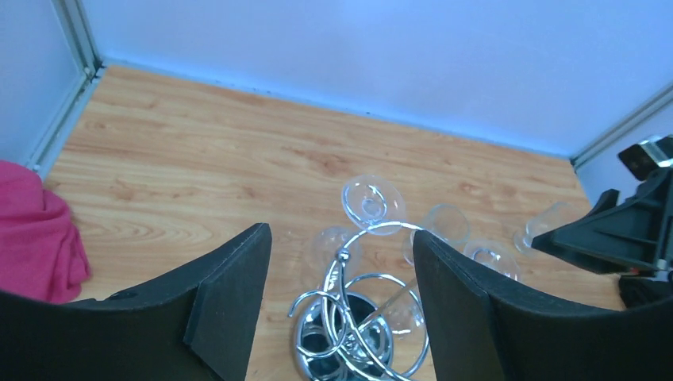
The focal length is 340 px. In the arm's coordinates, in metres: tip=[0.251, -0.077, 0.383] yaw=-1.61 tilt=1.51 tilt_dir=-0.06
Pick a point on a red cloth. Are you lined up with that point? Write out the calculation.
Red cloth: at (43, 257)
Spot straight below the gripper: (258, 373)
Error right in the image: about -0.275 m
Error up in the image: about 0.100 m
Image right, in the arm's axes = (cos(yaw), sin(yaw)) = (cos(-1.61), sin(-1.61)) = (-0.039, -0.999)
Image up, in the arm's axes = (-sin(yaw), cos(yaw)) = (0.999, -0.039)
Move = error right * image right + error up * image up = -0.275 * (-0.039, -0.999) + 0.100 * (0.999, -0.039) = (0.111, 0.271) m
Target = tip + move = (0.251, -0.077) + (0.111, 0.271) = (0.362, 0.194) m
Distance to move = sqrt(0.111^2 + 0.271^2) = 0.293 m
Lined up (within 0.02 m)? 0.293 >= 0.02, so no
